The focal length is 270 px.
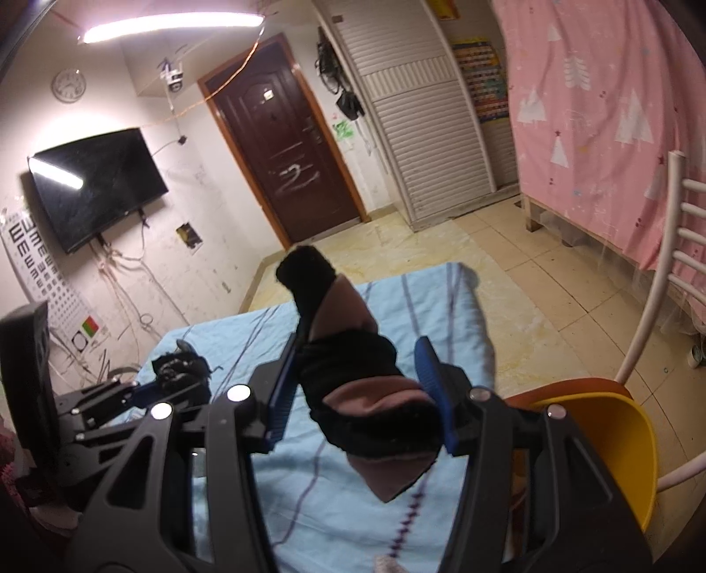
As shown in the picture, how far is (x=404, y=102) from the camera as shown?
1.549 metres

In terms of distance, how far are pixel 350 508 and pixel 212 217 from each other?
2.395 m

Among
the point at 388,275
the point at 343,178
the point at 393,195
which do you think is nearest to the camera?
the point at 388,275

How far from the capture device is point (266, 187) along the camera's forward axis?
2.402 metres

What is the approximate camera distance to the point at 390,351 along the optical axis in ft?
0.334

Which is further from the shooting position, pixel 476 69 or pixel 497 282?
pixel 476 69

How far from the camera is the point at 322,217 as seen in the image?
2608 mm

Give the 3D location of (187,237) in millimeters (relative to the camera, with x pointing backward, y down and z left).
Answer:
(-1653, -286, 1211)

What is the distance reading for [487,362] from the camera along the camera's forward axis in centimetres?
19.0

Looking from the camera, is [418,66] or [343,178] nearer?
[418,66]

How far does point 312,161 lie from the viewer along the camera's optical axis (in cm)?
231.8

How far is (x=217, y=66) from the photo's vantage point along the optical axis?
1677mm

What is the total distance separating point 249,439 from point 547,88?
4.936 ft

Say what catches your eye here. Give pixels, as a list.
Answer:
- yellow container (617, 445)

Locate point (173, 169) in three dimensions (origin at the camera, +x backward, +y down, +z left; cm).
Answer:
(-163.7, -84.1, 143.2)

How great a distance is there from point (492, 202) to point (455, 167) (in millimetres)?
443

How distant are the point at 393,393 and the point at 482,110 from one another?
2211 millimetres

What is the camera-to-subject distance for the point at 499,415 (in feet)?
0.209
